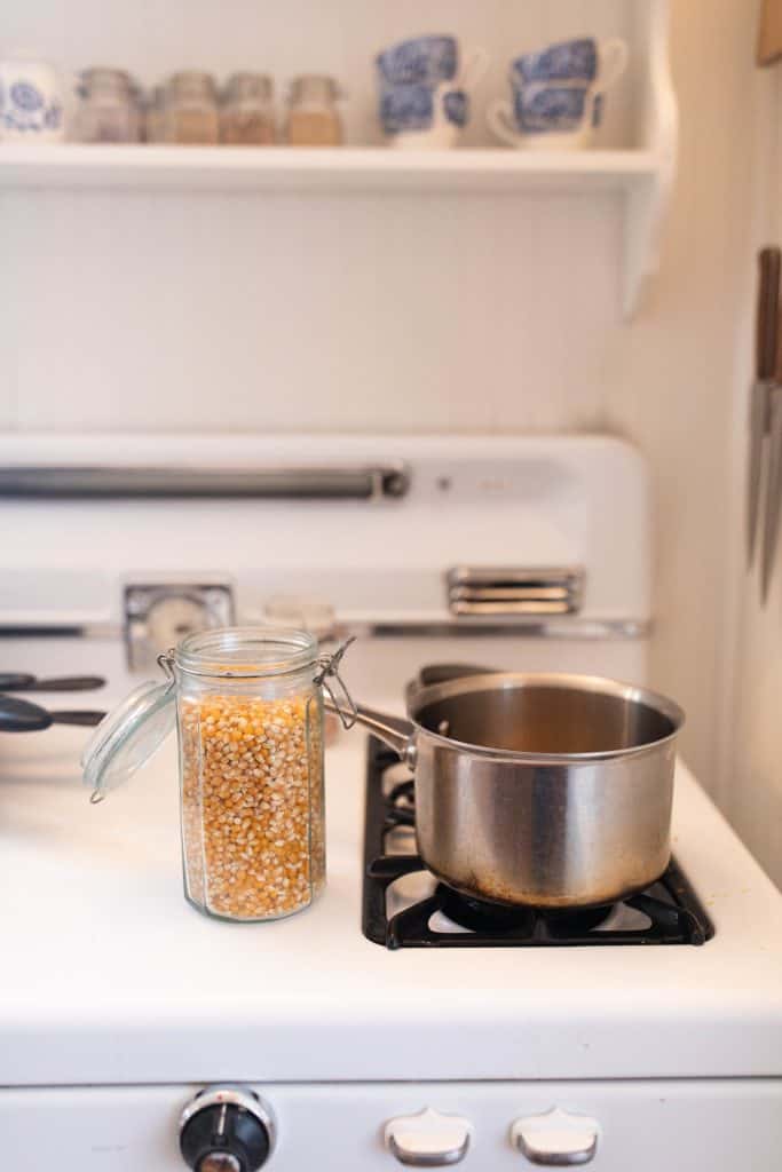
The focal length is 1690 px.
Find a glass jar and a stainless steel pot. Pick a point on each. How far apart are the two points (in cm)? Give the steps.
Glass jar: at (237, 763), depth ≈ 112.8 cm
Stainless steel pot: at (538, 785), depth ≈ 110.9 cm
Offset in the image plane ≈ 19.9 cm
Depth offset = 112.8 - 110.9 = 1.9 cm
Distance = sqrt(offset in the image plane^2 + depth offset^2) = sqrt(19.9^2 + 1.9^2) = 20.0 cm
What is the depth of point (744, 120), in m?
1.570
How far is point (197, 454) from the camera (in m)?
1.569
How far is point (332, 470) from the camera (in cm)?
157.2
